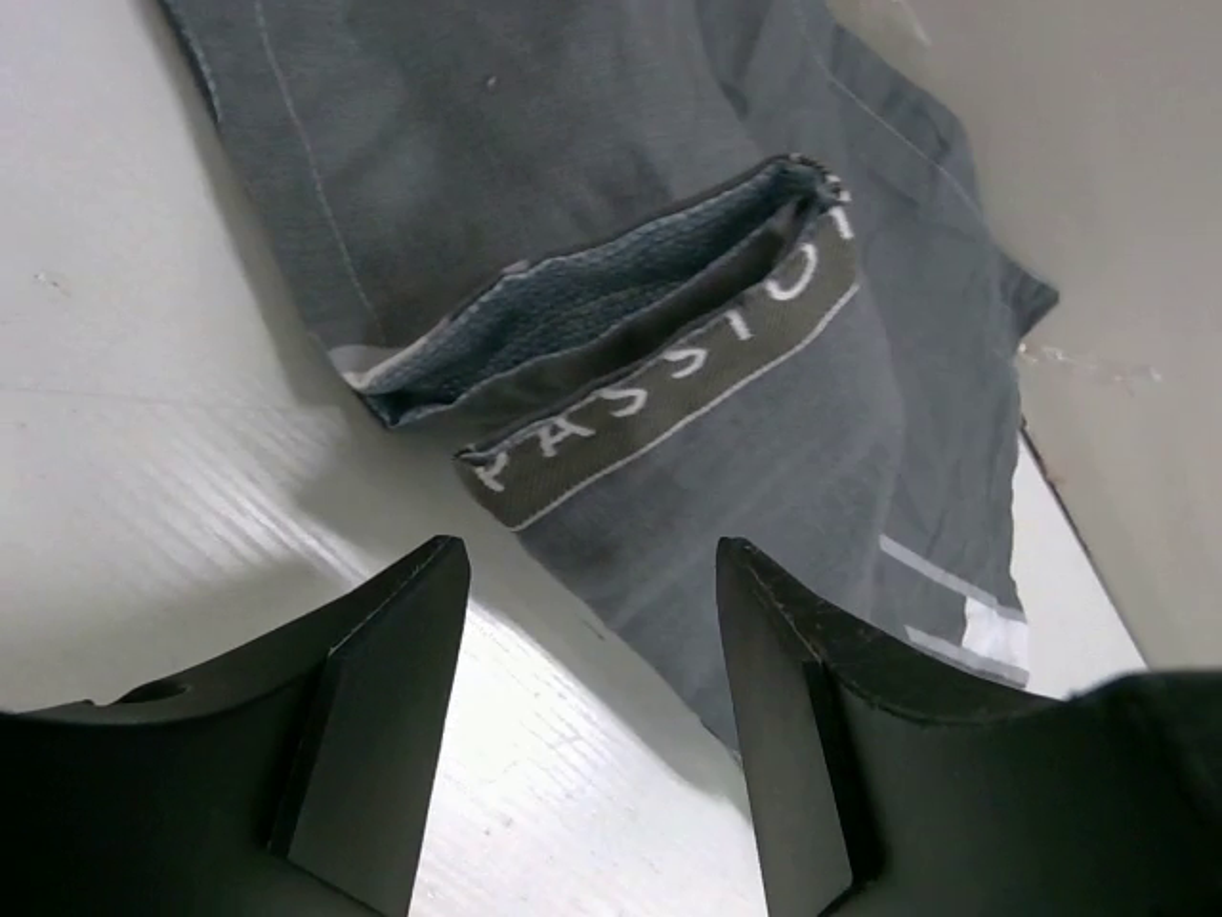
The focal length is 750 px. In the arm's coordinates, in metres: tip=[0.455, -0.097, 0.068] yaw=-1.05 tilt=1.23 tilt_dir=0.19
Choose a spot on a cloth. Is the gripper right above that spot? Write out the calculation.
Cloth: at (482, 176)
Where the gripper would land: (567, 553)
Gap right in the picture ≈ 0.000 m
Gap up in the picture ≈ 0.106 m
Picture right, in the arm's axes = (cos(yaw), sin(yaw)) = (cos(-1.05), sin(-1.05)) = (0.498, -0.867)
Picture up, in the arm's axes = (-sin(yaw), cos(yaw)) = (0.867, 0.498)
Move = gap right · picture right + gap up · picture up = 0.000 · (0.498, -0.867) + 0.106 · (0.867, 0.498) = (0.092, 0.053) m
New position = tip + move = (0.455, -0.097) + (0.092, 0.053) = (0.547, -0.044) m
Length of the move = √(0.092² + 0.053²) = 0.106 m
Lined up (within 0.02 m)? 0.106 ≥ 0.02, so no
